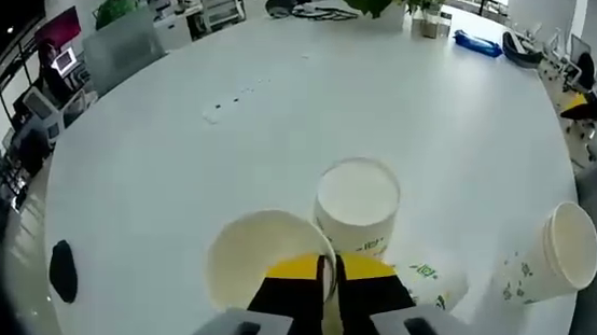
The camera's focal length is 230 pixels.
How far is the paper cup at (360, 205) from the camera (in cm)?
13.7
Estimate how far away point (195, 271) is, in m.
0.168
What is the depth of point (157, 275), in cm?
15.7
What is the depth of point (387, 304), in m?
0.061
